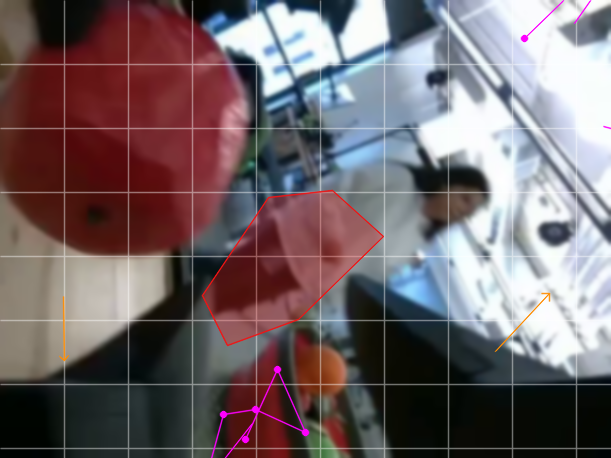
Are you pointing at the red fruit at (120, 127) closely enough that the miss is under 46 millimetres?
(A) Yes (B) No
(B)
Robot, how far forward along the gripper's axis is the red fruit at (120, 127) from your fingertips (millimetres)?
14 millimetres
